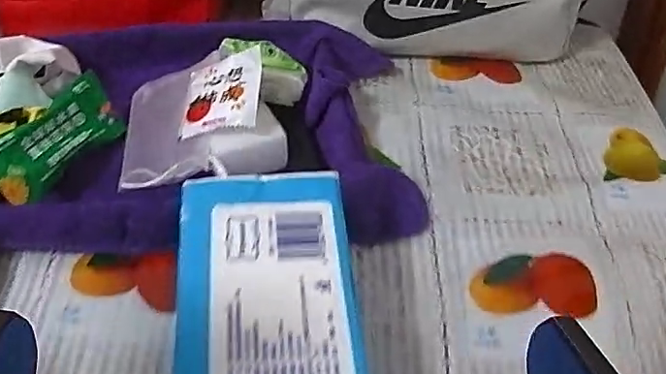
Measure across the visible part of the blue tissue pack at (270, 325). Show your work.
Real span ≈ 8.9 cm
Endpoints: (173, 330), (361, 321)
Span in pixels = √((361 − 173)² + (330 − 321)²) = 188 px
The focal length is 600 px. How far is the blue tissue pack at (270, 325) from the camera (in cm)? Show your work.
Depth = focal length × real span ÷ span in pixels = 600 × 8.9 ÷ 188 = 28.4 cm
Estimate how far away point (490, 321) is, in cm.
32.7
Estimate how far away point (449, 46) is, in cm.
50.7
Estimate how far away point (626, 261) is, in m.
0.35
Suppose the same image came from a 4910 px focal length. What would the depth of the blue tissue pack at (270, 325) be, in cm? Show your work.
Depth = focal length × real span ÷ span in pixels = 4910 × 8.9 ÷ 188 = 232.4 cm
